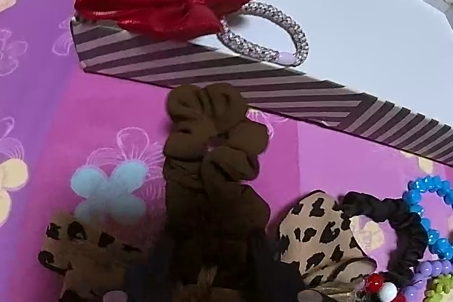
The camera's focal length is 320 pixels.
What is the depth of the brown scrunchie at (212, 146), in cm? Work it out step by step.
True size: about 8.4 cm
Edges: (214, 84), (218, 286)
Apparent size = sqrt((218 - 214)^2 + (286 - 84)^2) = 202 px
Distance from the camera = focal length * true size / apparent size = 320 * 8.4 / 202 = 13.3 cm
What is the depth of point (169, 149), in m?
0.13
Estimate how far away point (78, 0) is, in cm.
12.0
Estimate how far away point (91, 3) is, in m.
0.12
